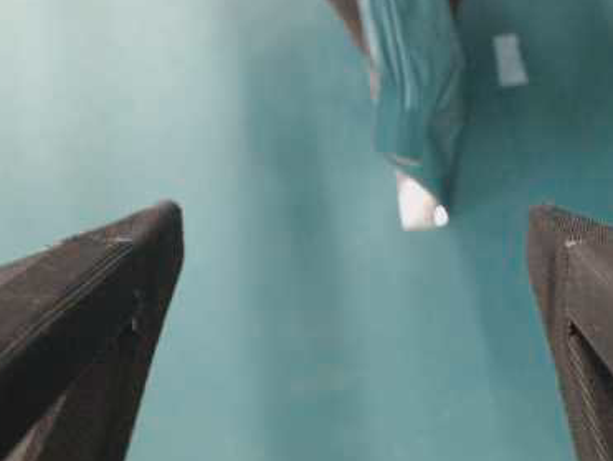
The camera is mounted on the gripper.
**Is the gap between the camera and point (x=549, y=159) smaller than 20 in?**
Yes

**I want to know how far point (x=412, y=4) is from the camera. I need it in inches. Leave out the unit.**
9.4

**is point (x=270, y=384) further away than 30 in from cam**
No

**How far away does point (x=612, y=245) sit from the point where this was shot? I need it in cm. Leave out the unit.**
12.5

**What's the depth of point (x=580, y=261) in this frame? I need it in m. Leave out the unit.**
0.123

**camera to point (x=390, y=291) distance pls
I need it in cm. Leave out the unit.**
35.1

